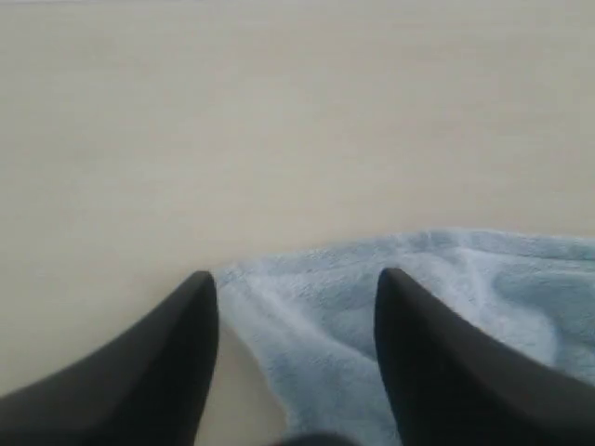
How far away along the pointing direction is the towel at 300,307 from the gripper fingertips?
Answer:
About 14.4 centimeters.
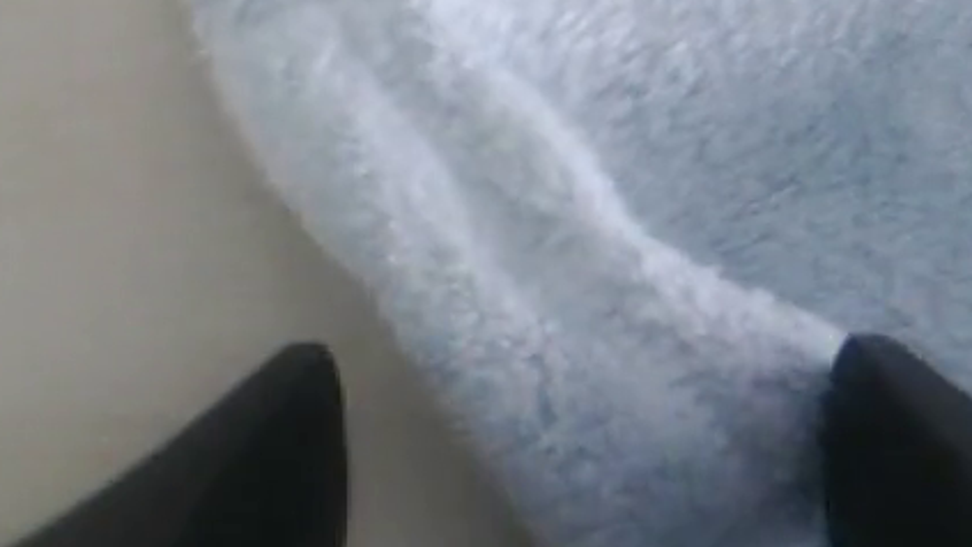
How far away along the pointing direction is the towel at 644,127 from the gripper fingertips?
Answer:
About 4.0 centimeters.
